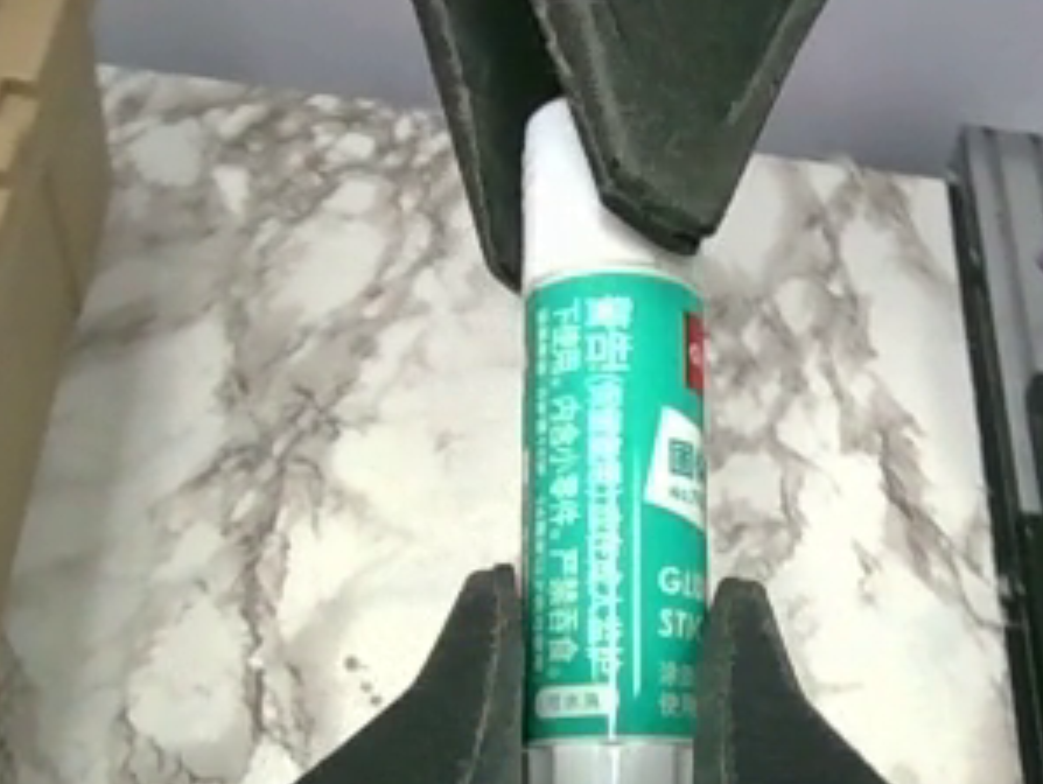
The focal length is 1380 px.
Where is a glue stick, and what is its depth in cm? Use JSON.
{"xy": [617, 320], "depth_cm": 14.0}
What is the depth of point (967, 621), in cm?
60.8
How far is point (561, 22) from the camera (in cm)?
14.0
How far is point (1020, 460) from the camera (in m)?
0.666
